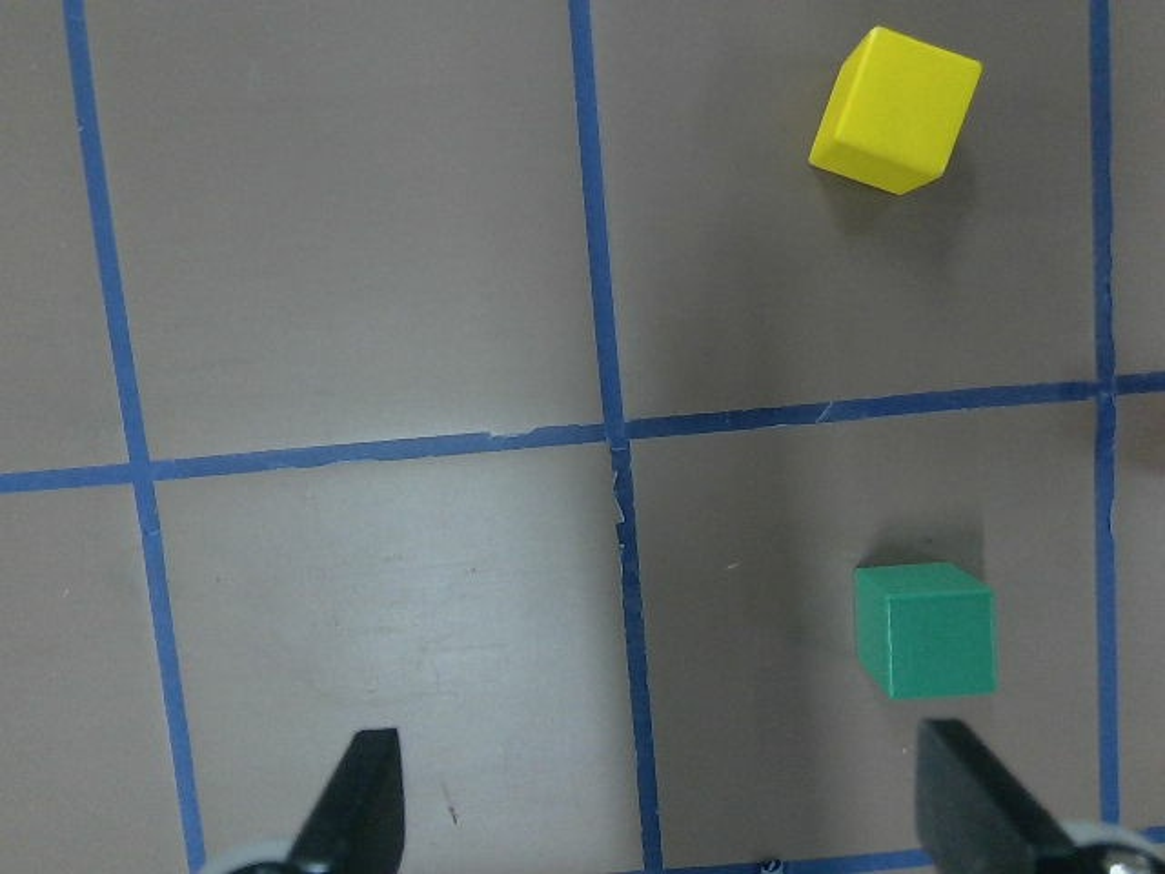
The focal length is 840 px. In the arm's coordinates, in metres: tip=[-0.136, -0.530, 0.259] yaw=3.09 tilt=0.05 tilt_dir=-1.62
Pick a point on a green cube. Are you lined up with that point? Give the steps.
Green cube: at (931, 629)
Going straight down, the gripper lands at: (617, 521)
Gap right in the image ≈ 0.138 m
Gap up in the image ≈ -0.044 m
Image right, in the arm's axes = (cos(yaw), sin(yaw)) = (cos(3.09), sin(3.09)) = (-0.999, 0.052)
Image up, in the arm's axes = (-sin(yaw), cos(yaw)) = (-0.052, -0.999)
Move = gap right × image right + gap up × image up = 0.138 × (-0.999, 0.052) + (-0.044) × (-0.052, -0.999) = (-0.136, 0.051) m
Target = tip + move = (-0.136, -0.530) + (-0.136, 0.051) = (-0.272, -0.479) m
Distance to move = √((-0.136)² + 0.051²) = 0.145 m
Lined up (within 0.02 m)? 0.145 ≥ 0.02, so no
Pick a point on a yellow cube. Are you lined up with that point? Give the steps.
Yellow cube: at (896, 108)
Going straight down, the gripper lands at: (617, 521)
Gap right in the image ≈ 0.119 m
Gap up in the image ≈ 0.180 m
Image right, in the arm's axes = (cos(yaw), sin(yaw)) = (cos(3.09), sin(3.09)) = (-0.999, 0.052)
Image up, in the arm's axes = (-sin(yaw), cos(yaw)) = (-0.052, -0.999)
Move = gap right × image right + gap up × image up = 0.119 × (-0.999, 0.052) + 0.180 × (-0.052, -0.999) = (-0.128, -0.174) m
Target = tip + move = (-0.136, -0.530) + (-0.128, -0.174) = (-0.264, -0.704) m
Distance to move = √((-0.128)² + (-0.174)²) = 0.216 m
Lined up (within 0.02 m)? 0.216 ≥ 0.02, so no
